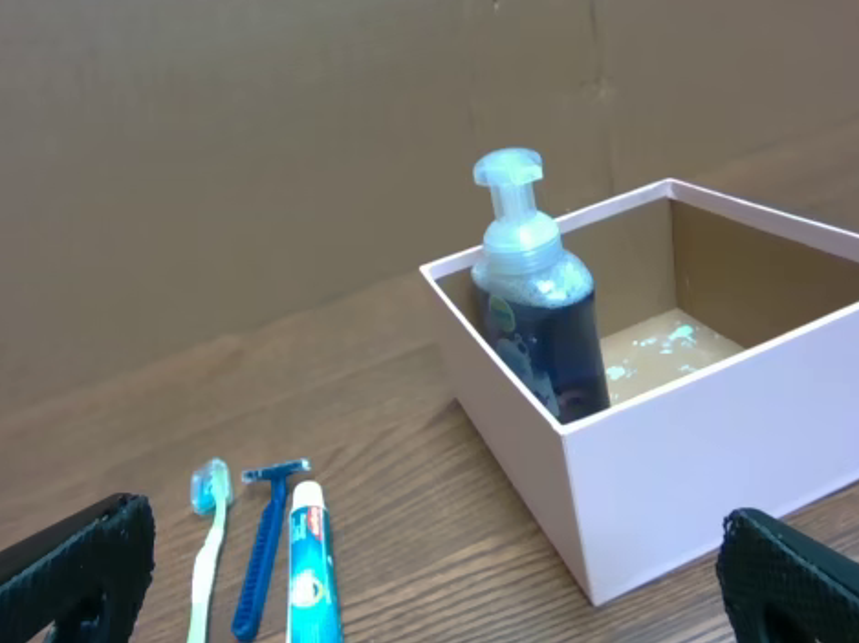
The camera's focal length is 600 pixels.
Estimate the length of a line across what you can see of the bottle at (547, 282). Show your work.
Actual span ≈ 6.1 cm
Opposite edges: (480, 297), (591, 273)
Span in pixels = √((591 - 480)² + (297 - 273)²) = 114 px
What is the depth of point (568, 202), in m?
0.66
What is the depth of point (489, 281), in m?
0.32
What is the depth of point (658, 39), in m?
0.60
